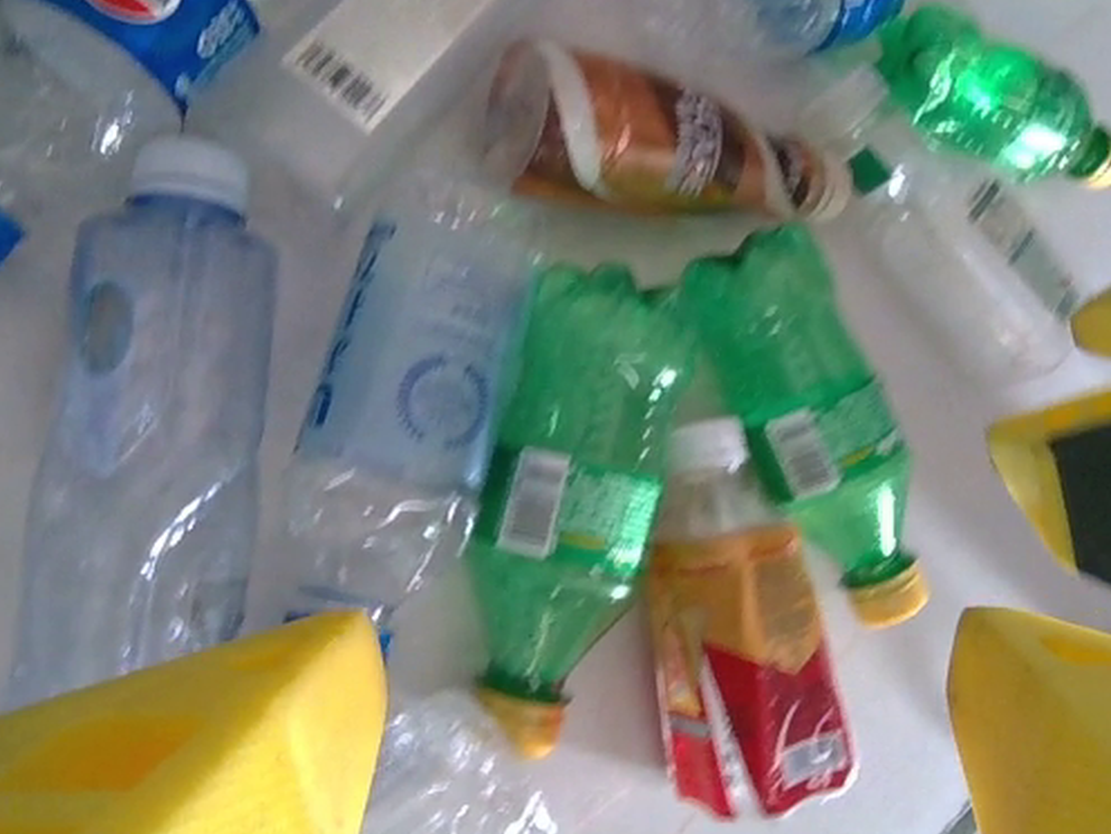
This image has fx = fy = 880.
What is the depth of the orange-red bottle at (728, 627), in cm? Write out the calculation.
True size ≈ 12.8 cm
Endpoints: (680, 432), (776, 817)
Apparent size = √((776 - 680)² + (817 - 432)²) = 397 px
Depth = focal length · true size / apparent size = 880 · 12.8 / 397 = 28.4 cm
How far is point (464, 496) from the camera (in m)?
0.265
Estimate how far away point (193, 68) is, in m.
0.260
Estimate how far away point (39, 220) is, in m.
0.256
